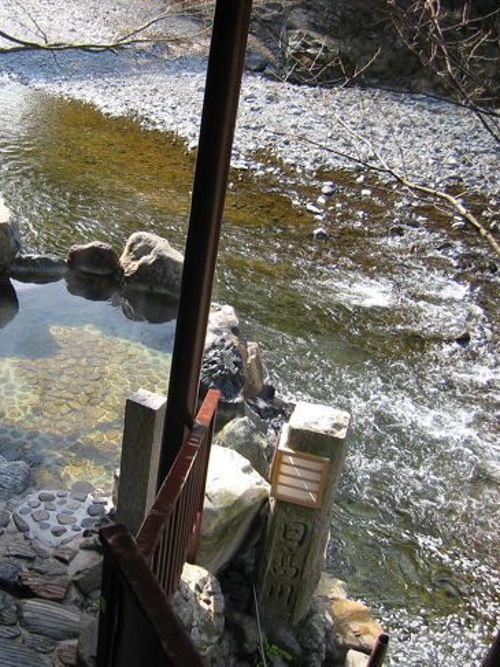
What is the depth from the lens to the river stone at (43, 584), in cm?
464.8
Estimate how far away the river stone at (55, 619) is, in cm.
434.8
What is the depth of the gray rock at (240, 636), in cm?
493.8
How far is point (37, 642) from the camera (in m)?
4.13
